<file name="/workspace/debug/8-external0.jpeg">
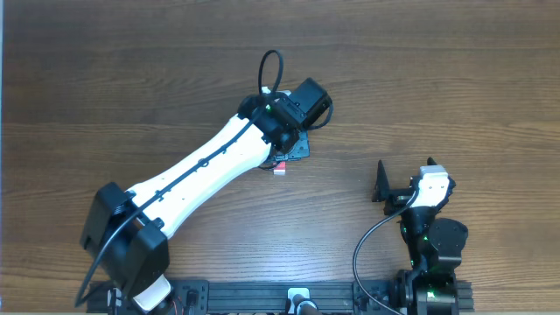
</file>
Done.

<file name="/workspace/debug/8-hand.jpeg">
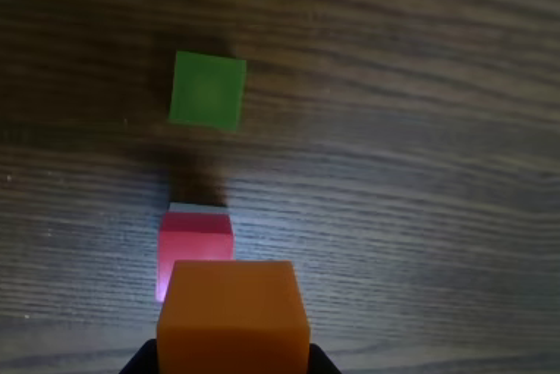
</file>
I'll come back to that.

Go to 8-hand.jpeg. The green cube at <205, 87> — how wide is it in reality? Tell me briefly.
The real width of the green cube at <205, 87> is roughly 26 mm.
